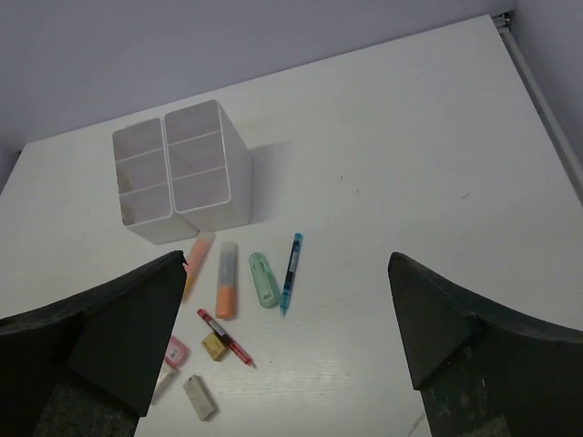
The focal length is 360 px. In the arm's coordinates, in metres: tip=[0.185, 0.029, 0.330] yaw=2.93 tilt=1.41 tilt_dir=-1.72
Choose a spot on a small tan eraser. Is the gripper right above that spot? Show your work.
Small tan eraser: at (201, 401)
Where the gripper would land: (386, 366)
Error right in the image ≈ -0.230 m
Error up in the image ≈ -0.035 m
Image right, in the arm's axes = (cos(yaw), sin(yaw)) = (cos(2.93), sin(2.93)) = (-0.978, 0.210)
Image up, in the arm's axes = (-sin(yaw), cos(yaw)) = (-0.210, -0.978)
Move = error right × image right + error up × image up = -0.230 × (-0.978, 0.210) + (-0.035) × (-0.210, -0.978) = (0.232, -0.014) m
Goal = tip + move = (0.185, 0.029) + (0.232, -0.014) = (0.417, 0.015) m
Length of the move = √(0.232² + (-0.014)²) = 0.232 m
Lined up (within 0.02 m)? 0.232 ≥ 0.02, so no
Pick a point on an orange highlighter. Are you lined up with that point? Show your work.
Orange highlighter: at (225, 309)
Where the gripper would land: (386, 366)
Error right in the image ≈ -0.205 m
Error up in the image ≈ 0.078 m
Image right, in the arm's axes = (cos(yaw), sin(yaw)) = (cos(2.93), sin(2.93)) = (-0.978, 0.210)
Image up, in the arm's axes = (-sin(yaw), cos(yaw)) = (-0.210, -0.978)
Move = error right × image right + error up × image up = -0.205 × (-0.978, 0.210) + 0.078 × (-0.210, -0.978) = (0.184, -0.119) m
Goal = tip + move = (0.185, 0.029) + (0.184, -0.119) = (0.369, -0.090) m
Length of the move = √(0.184² + (-0.119)²) = 0.219 m
Lined up (within 0.02 m)? 0.219 ≥ 0.02, so no
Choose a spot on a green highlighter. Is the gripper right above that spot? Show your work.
Green highlighter: at (268, 291)
Where the gripper would land: (386, 366)
Error right in the image ≈ -0.145 m
Error up in the image ≈ 0.098 m
Image right, in the arm's axes = (cos(yaw), sin(yaw)) = (cos(2.93), sin(2.93)) = (-0.978, 0.210)
Image up, in the arm's axes = (-sin(yaw), cos(yaw)) = (-0.210, -0.978)
Move = error right × image right + error up × image up = -0.145 × (-0.978, 0.210) + 0.098 × (-0.210, -0.978) = (0.121, -0.126) m
Goal = tip + move = (0.185, 0.029) + (0.121, -0.126) = (0.306, -0.097) m
Length of the move = √(0.121² + (-0.126)²) = 0.175 m
Lined up (within 0.02 m)? 0.175 ≥ 0.02, so no
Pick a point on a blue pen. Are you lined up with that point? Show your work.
Blue pen: at (292, 264)
Where the gripper would land: (386, 366)
Error right in the image ≈ -0.113 m
Error up in the image ≈ 0.136 m
Image right, in the arm's axes = (cos(yaw), sin(yaw)) = (cos(2.93), sin(2.93)) = (-0.978, 0.210)
Image up, in the arm's axes = (-sin(yaw), cos(yaw)) = (-0.210, -0.978)
Move = error right × image right + error up × image up = -0.113 × (-0.978, 0.210) + 0.136 × (-0.210, -0.978) = (0.082, -0.157) m
Goal = tip + move = (0.185, 0.029) + (0.082, -0.157) = (0.267, -0.128) m
Length of the move = √(0.082² + (-0.157)²) = 0.177 m
Lined up (within 0.02 m)? 0.177 ≥ 0.02, so no
